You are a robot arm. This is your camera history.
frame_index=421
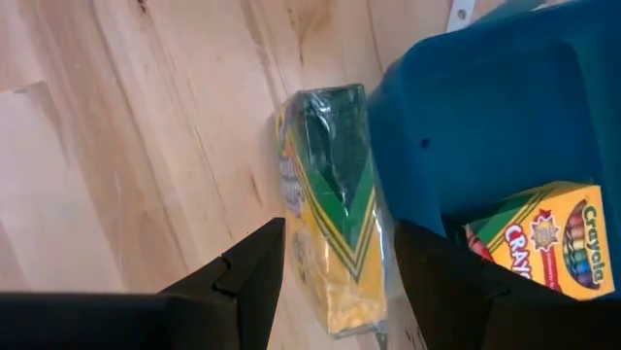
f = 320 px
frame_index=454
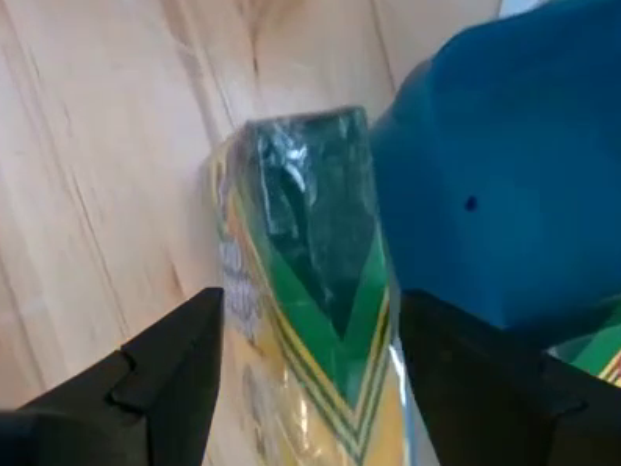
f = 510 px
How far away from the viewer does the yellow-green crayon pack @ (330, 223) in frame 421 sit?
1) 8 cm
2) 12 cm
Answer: 2) 12 cm
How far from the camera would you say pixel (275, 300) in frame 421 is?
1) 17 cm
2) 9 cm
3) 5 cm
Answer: 2) 9 cm
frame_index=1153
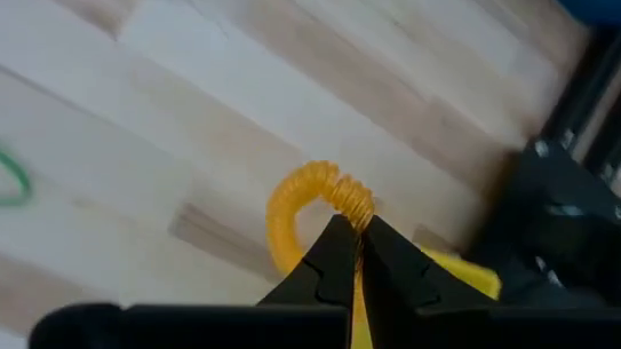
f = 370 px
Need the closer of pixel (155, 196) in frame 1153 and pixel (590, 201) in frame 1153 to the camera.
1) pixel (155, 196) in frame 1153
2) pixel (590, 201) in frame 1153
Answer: 1) pixel (155, 196) in frame 1153
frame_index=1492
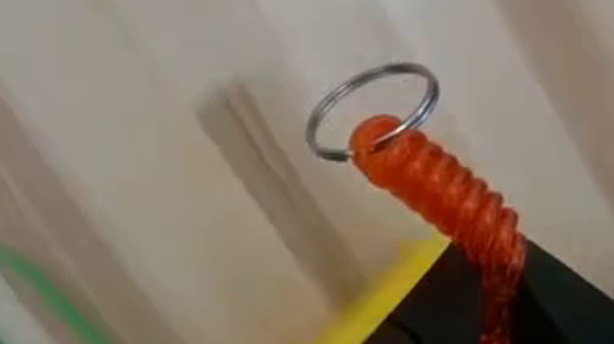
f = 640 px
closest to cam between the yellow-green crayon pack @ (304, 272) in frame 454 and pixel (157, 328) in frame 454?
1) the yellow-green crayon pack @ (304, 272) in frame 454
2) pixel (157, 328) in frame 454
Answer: 2) pixel (157, 328) in frame 454
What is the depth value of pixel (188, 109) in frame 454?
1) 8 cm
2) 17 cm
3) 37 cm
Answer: 2) 17 cm
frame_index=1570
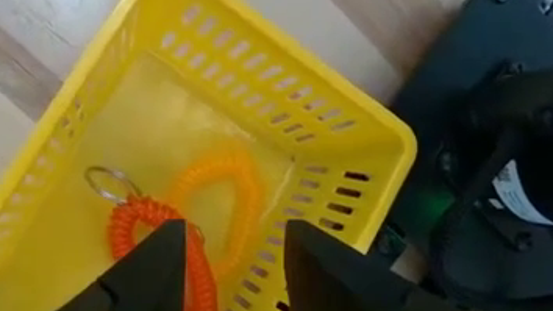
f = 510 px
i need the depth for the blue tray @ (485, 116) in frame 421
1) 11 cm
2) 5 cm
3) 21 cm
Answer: 3) 21 cm
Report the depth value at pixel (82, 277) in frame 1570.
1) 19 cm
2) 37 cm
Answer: 1) 19 cm
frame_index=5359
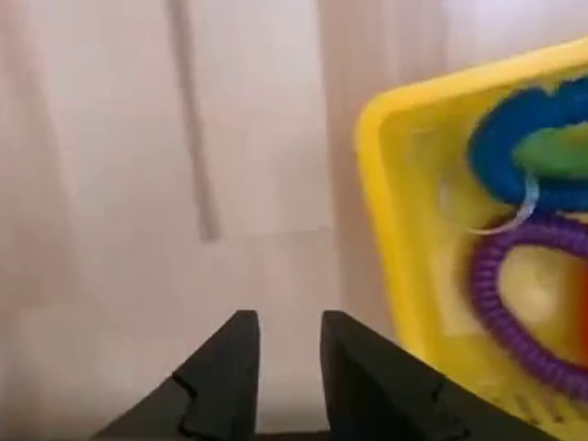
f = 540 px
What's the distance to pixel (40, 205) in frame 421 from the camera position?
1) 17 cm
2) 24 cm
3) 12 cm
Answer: 1) 17 cm
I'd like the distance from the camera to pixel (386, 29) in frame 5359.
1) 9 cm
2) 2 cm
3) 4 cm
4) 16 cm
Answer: 4) 16 cm
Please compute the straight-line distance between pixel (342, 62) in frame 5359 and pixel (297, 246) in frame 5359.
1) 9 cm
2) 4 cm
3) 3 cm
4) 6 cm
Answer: 4) 6 cm
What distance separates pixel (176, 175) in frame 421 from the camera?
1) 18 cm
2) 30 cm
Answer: 1) 18 cm
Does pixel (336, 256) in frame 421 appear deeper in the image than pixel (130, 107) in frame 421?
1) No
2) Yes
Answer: 1) No
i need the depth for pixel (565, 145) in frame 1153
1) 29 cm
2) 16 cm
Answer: 1) 29 cm
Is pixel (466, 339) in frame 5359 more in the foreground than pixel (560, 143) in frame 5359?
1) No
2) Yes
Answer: 1) No
